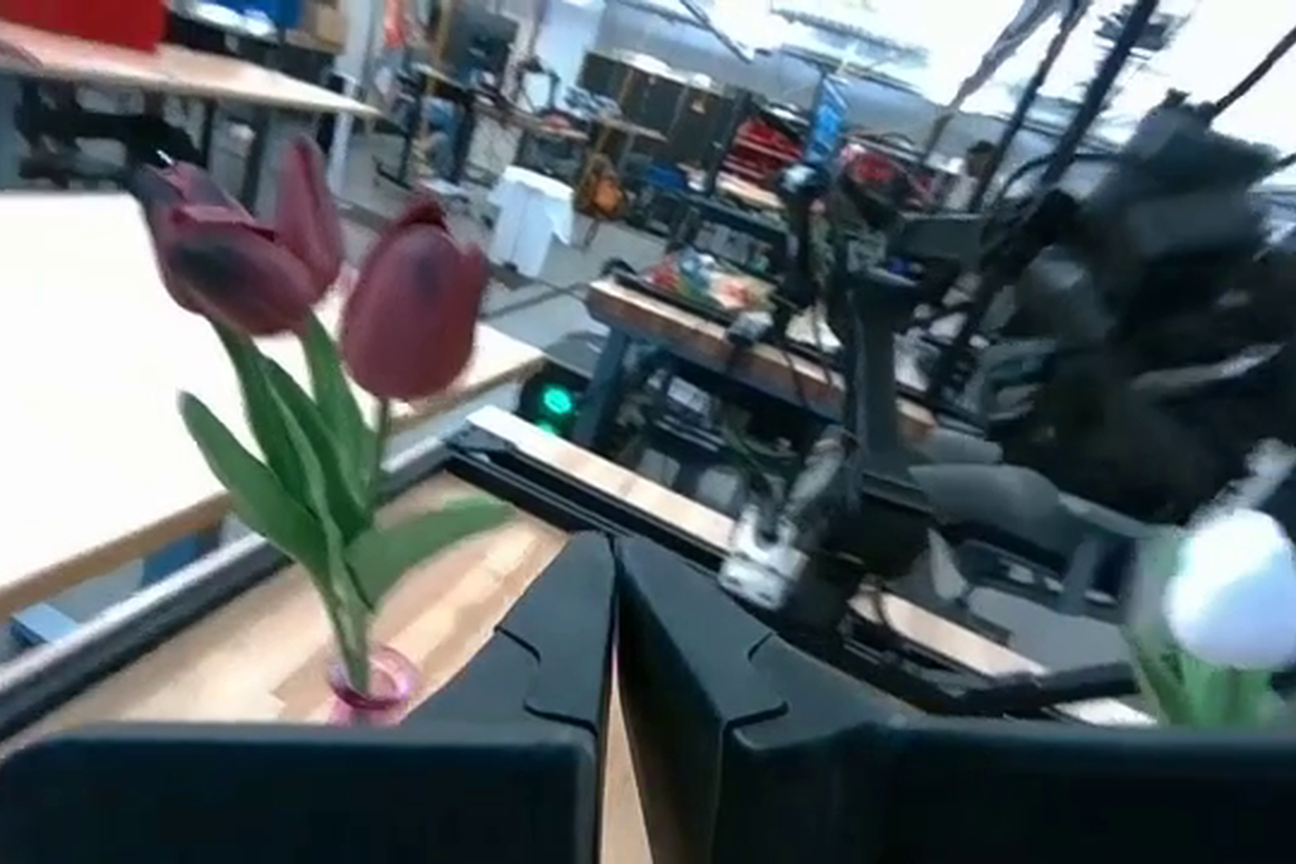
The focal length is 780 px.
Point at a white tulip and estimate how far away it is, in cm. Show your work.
Pixel: (1232, 601)
Edge pixels: (1236, 512), (1236, 668)
Size in pixels = 668 − 512 = 156 px
Physical size ≈ 5.0 cm
Distance from the camera = focal length × physical size / size in pixels = 780 × 5.0 / 156 = 25.0 cm
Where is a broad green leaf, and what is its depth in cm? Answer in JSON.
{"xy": [402, 543], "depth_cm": 22.2}
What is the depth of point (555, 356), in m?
2.31
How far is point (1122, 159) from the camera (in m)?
0.43
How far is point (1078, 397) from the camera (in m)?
0.39
